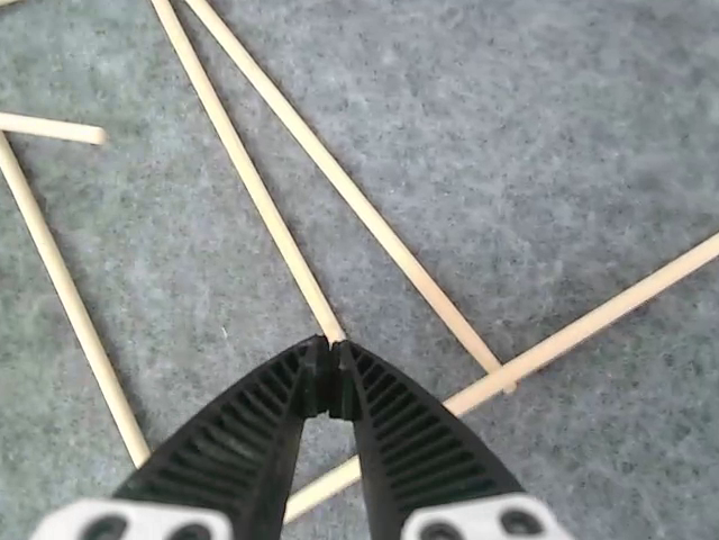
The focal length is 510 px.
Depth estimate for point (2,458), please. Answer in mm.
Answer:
172 mm.
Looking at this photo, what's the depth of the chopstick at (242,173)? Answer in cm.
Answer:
17.2 cm.
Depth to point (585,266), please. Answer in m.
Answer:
0.161 m.
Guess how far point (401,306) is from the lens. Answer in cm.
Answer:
16.5 cm.
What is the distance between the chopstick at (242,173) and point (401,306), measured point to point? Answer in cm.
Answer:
7.0 cm.
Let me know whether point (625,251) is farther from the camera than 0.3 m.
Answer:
No.
